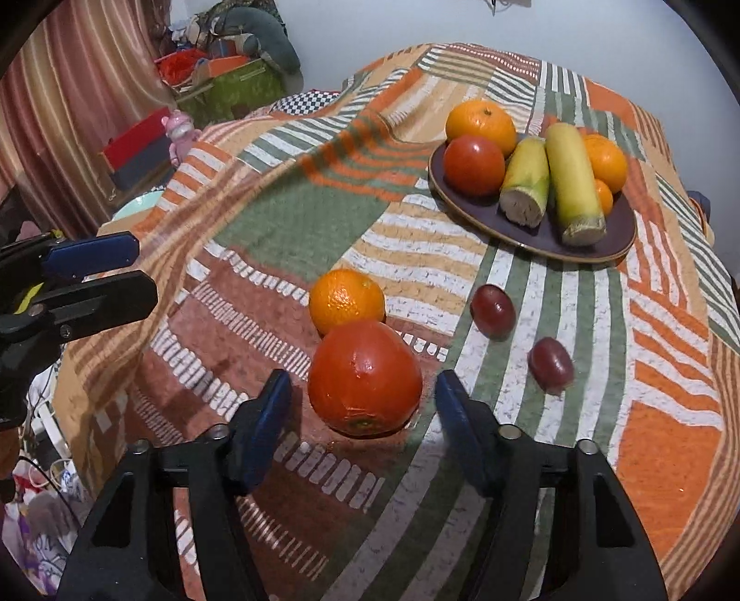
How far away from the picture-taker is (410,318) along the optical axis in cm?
14.5

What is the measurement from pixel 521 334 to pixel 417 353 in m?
0.06

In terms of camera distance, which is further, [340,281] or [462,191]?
[462,191]

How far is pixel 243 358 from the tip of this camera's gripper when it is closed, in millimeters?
64

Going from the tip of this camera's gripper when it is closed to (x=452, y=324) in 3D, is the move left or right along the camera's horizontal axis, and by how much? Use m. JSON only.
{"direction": "right", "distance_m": 0.045}

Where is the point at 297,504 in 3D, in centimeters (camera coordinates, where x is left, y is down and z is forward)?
(2.6, 8.0, 9.4)

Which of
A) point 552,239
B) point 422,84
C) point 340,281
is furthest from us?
point 422,84

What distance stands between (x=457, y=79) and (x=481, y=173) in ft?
0.98

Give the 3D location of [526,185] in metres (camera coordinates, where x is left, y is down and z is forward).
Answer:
(-0.111, -0.081, 0.156)

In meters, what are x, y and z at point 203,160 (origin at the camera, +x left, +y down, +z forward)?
(0.183, -0.170, 0.264)

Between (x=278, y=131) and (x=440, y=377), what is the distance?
323 millimetres

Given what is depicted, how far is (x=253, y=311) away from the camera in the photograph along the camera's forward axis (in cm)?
15.8

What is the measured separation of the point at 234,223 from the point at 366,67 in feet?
1.71

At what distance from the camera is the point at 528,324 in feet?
0.43

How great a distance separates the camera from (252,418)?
0.08m

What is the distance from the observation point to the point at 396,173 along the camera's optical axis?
237 millimetres

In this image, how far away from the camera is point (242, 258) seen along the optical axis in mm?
186

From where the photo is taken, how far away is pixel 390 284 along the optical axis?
16.3 cm

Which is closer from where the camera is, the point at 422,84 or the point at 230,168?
the point at 230,168

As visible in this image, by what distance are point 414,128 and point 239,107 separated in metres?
0.94

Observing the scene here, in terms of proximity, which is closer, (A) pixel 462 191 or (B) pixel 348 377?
(B) pixel 348 377

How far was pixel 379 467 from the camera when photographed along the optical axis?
0.339ft

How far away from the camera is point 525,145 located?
188mm

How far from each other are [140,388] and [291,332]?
0.329ft

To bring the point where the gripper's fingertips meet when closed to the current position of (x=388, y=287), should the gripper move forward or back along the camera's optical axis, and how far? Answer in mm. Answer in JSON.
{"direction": "forward", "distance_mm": 33}

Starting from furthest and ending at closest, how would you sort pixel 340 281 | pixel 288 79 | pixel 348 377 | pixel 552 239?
pixel 288 79, pixel 552 239, pixel 340 281, pixel 348 377

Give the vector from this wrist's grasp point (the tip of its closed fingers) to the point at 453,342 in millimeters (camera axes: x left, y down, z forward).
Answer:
(-44, -19, 5)
